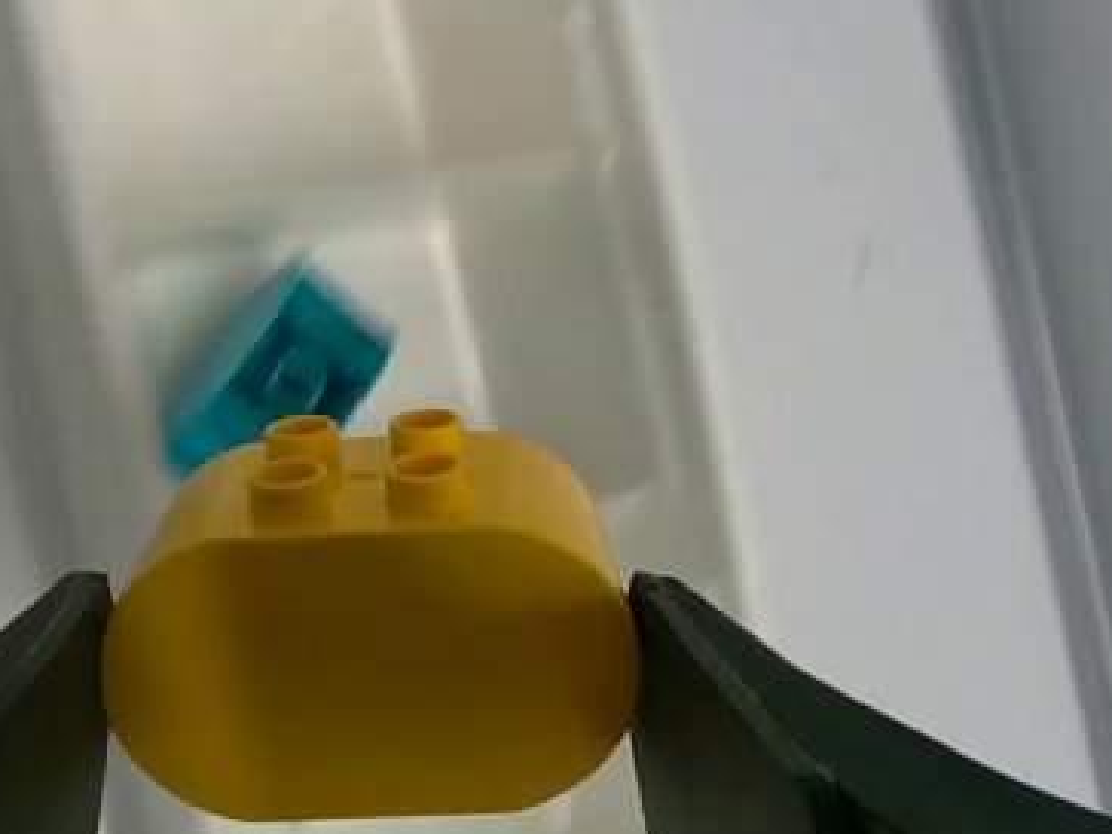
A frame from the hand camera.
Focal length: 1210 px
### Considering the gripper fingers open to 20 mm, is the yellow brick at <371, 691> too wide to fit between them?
Yes.

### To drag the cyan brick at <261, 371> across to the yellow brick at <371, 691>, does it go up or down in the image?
Down.

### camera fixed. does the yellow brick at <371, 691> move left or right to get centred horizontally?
Right.

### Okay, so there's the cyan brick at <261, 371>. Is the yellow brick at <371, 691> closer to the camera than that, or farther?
Closer.

